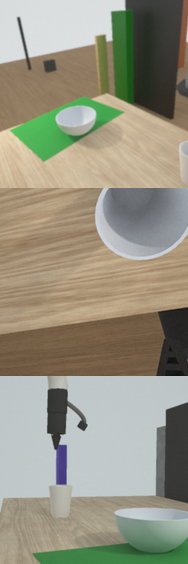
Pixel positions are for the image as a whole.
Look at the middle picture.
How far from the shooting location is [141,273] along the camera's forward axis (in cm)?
31.3

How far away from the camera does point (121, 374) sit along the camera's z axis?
142.7cm

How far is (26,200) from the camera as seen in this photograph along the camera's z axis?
0.265 metres

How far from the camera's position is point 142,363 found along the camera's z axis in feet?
4.479

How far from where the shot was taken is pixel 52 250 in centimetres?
29.9

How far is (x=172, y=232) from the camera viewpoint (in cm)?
19.5

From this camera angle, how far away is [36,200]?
26.5cm

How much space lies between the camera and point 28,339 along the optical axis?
4.246 ft

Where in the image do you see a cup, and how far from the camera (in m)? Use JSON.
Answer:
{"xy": [145, 210], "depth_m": 0.252}
